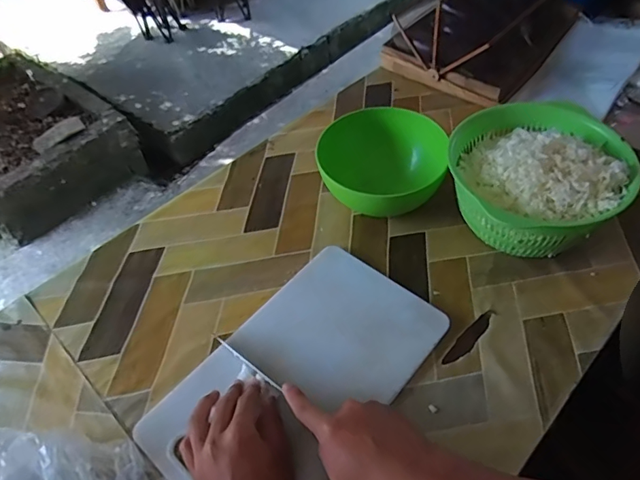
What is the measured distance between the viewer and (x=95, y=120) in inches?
82.50

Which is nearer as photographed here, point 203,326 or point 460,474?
point 460,474

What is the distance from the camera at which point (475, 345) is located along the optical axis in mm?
540

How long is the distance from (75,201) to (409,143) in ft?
6.120

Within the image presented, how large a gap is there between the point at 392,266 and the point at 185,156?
2044mm

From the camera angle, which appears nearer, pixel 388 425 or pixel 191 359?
pixel 388 425

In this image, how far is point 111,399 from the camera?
0.549m

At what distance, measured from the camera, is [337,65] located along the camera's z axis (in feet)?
8.720

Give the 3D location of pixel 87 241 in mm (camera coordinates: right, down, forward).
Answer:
(-1004, 8, 2105)

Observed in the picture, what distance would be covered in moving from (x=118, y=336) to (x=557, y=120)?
0.645 metres

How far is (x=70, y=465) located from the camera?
47.7 cm

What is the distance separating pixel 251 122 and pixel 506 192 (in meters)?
2.052

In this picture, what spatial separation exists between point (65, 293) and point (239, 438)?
359 millimetres

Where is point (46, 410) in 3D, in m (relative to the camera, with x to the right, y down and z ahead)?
(-0.306, 0.193, 0.550)

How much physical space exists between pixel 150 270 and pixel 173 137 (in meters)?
1.820

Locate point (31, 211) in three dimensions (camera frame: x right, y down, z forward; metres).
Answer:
(-1.179, -0.116, 2.008)

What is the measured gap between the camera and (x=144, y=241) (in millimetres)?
694

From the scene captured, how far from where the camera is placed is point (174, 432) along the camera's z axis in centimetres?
50.7

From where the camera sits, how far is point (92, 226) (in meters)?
2.148

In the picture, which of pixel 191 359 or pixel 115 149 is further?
pixel 115 149

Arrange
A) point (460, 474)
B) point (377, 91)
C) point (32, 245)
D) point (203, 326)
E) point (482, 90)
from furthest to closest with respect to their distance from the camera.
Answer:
point (32, 245) > point (377, 91) > point (482, 90) > point (203, 326) > point (460, 474)

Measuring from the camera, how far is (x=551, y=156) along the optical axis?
1.776 ft

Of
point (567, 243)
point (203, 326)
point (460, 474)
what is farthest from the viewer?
point (203, 326)
